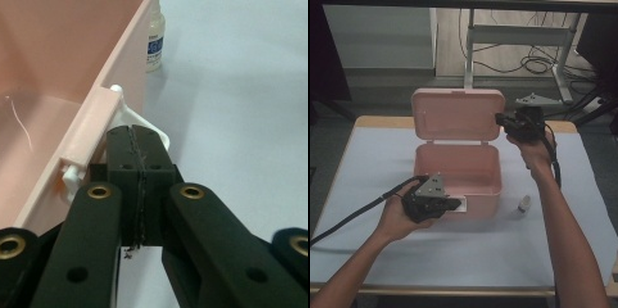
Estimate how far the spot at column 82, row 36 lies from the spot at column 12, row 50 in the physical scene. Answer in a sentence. The spot at column 82, row 36 lies at a distance from the spot at column 12, row 50 of about 8 cm.
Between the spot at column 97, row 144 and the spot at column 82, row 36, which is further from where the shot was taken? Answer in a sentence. Of the spot at column 82, row 36 and the spot at column 97, row 144, the one farther from the camera is the spot at column 82, row 36.
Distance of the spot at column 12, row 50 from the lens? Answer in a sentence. The depth of the spot at column 12, row 50 is 22 cm.
